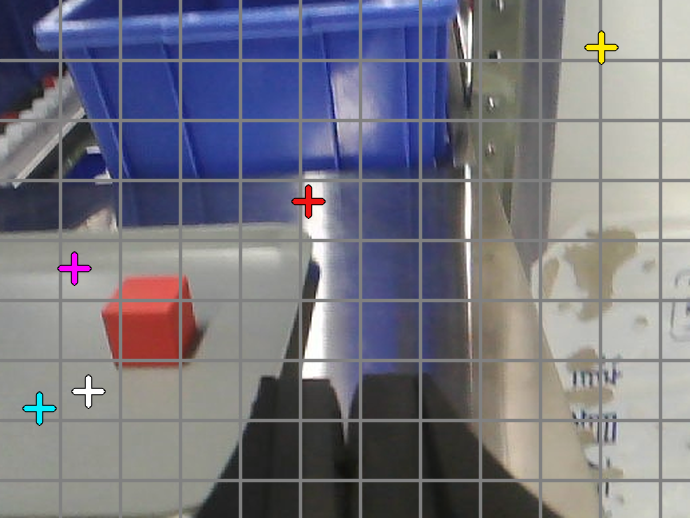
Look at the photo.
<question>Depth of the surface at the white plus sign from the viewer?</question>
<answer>0.349 m</answer>
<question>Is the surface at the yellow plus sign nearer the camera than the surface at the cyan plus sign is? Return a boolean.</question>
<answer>false</answer>
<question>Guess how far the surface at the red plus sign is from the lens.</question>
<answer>0.533 m</answer>
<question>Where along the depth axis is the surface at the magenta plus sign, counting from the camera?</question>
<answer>0.472 m</answer>
